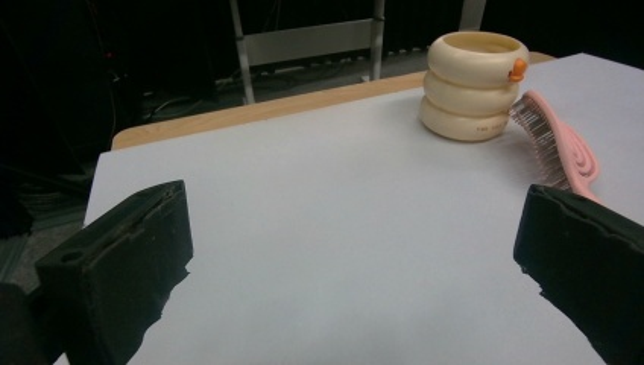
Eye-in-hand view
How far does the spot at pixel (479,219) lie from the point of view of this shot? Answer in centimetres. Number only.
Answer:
28.3
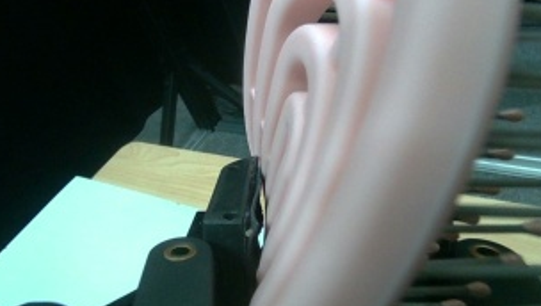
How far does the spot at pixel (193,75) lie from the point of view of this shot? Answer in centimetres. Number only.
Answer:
153.4
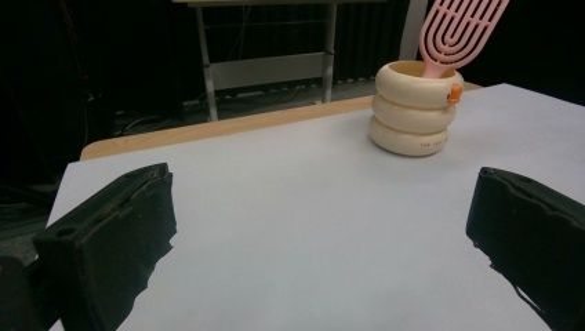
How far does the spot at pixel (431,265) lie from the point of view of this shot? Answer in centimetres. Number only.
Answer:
24.0
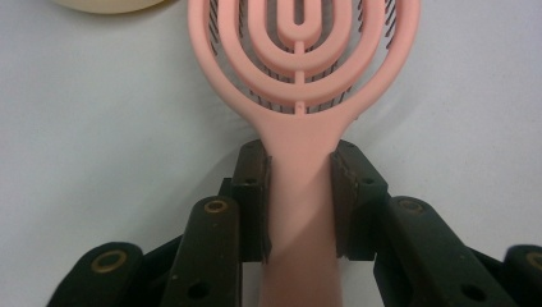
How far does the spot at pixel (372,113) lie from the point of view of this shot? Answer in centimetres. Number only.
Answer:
11.5
